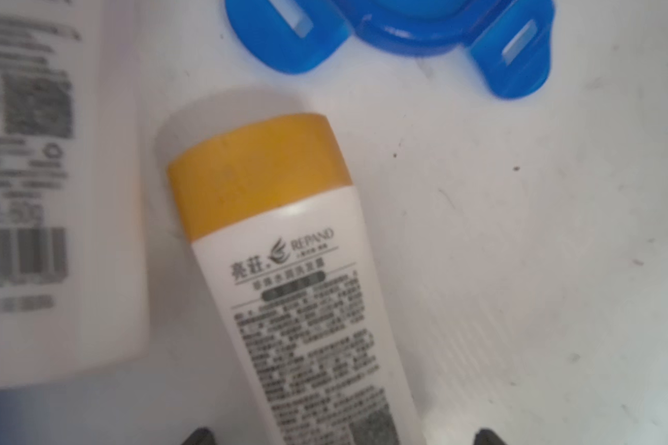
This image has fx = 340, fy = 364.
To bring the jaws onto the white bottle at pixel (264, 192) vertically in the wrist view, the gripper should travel 6.3 centimeters up.
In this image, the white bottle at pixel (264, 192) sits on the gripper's left.
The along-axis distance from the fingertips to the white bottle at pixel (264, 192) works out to 1.0 centimeters.
